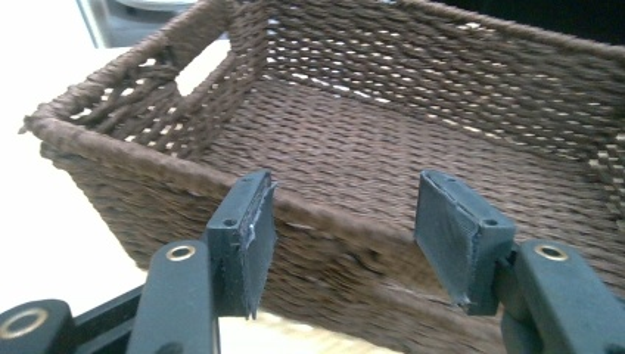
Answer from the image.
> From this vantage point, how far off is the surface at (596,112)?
About 31cm.
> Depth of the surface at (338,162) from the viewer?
About 29cm.
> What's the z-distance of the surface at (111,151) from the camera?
About 15cm.
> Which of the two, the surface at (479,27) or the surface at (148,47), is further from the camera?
The surface at (479,27).
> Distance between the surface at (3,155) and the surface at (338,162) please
About 28cm.
